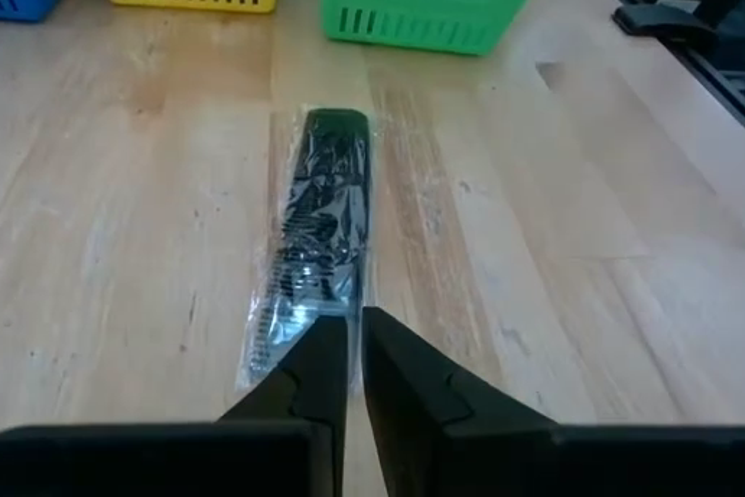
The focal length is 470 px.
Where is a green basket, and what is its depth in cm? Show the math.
Pixel: (442, 13)
Endpoints: (322, 15), (514, 15)
Size in pixels = 514 − 322 = 192 px
True size ≈ 9.2 cm
Depth = focal length × true size / size in pixels = 470 × 9.2 / 192 = 22.5 cm
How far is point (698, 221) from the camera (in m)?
0.180
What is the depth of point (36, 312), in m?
0.137
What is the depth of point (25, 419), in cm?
11.8
